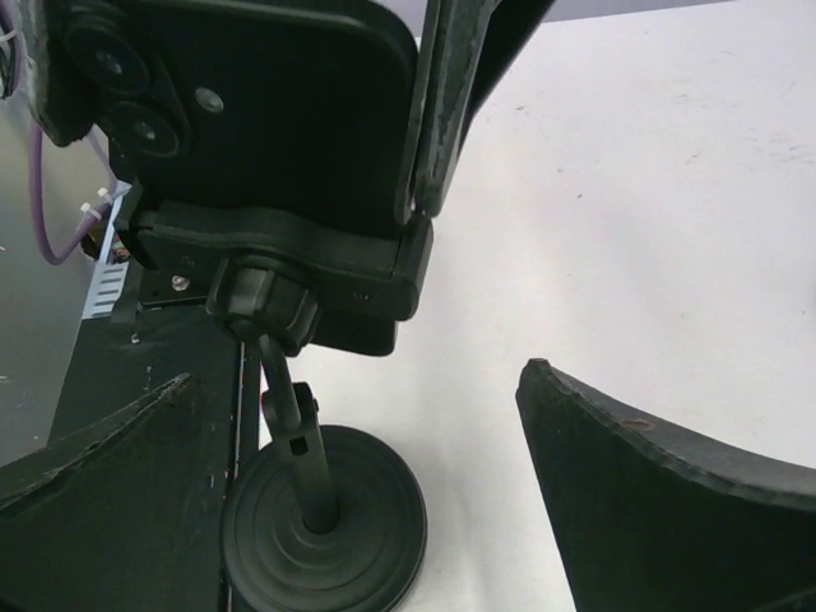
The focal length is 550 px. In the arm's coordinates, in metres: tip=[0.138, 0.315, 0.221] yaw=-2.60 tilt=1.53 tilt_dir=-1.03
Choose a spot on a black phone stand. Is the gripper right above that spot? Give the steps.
Black phone stand: pixel (324, 522)
Spot straight below the gripper: (390, 549)
Gap right in the picture ≈ -0.033 m
Gap up in the picture ≈ 0.009 m
Picture right, in the arm's axes = (cos(yaw), sin(yaw)) = (cos(-2.60), sin(-2.60)) = (-0.857, -0.516)
Picture up, in the arm's axes = (-sin(yaw), cos(yaw)) = (0.516, -0.857)
Move = gap right * picture right + gap up * picture up = -0.033 * (-0.857, -0.516) + 0.009 * (0.516, -0.857) = (0.033, 0.009) m
Target = tip + move = (0.138, 0.315) + (0.033, 0.009) = (0.171, 0.324) m
Distance to move = sqrt(0.033^2 + 0.009^2) = 0.034 m
Lined up (within 0.02 m)? 0.034 >= 0.02, so no
